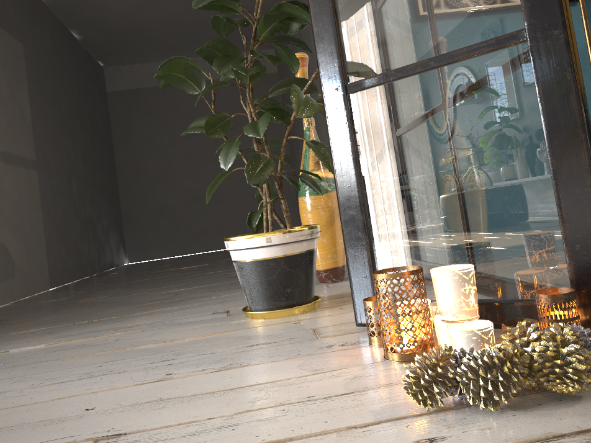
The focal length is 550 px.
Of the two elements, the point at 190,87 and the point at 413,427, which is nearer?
the point at 413,427

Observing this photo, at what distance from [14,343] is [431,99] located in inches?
72.8

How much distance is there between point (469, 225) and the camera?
1.31 meters

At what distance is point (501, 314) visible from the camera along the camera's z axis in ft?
4.19

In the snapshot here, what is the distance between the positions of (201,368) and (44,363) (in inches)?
25.2

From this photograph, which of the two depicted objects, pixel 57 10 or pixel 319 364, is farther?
pixel 57 10

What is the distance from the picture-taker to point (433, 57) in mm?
1317

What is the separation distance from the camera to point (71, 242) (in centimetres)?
575

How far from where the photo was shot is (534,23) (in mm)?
1162

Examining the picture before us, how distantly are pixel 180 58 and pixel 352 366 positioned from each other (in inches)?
60.0

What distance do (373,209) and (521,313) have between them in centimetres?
44

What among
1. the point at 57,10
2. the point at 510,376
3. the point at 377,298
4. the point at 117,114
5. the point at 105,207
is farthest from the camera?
the point at 117,114

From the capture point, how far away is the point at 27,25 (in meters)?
5.16

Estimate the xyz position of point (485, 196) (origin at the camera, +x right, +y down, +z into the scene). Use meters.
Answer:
(0.44, -0.06, 1.28)

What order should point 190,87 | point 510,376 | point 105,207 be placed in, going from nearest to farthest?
point 510,376, point 190,87, point 105,207

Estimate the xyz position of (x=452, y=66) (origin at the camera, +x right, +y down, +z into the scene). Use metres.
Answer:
(0.38, -0.37, 1.29)

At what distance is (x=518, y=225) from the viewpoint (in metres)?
1.24

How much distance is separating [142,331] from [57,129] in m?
4.37

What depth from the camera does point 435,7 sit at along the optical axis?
4.28 feet

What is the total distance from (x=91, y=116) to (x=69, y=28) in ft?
3.81

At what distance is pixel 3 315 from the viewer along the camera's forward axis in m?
3.35

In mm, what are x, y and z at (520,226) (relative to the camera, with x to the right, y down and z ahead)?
(507, 10, 1239)

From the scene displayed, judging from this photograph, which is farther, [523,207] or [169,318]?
[169,318]
